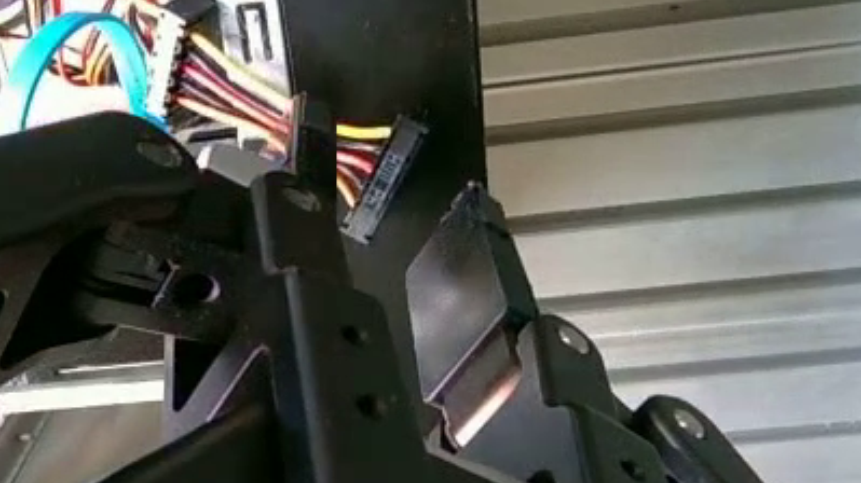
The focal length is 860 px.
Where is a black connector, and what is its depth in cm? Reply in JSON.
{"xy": [374, 169], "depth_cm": 15.5}
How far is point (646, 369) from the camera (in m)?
0.385
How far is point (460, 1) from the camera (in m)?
0.156
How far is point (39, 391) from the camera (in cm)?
21.9
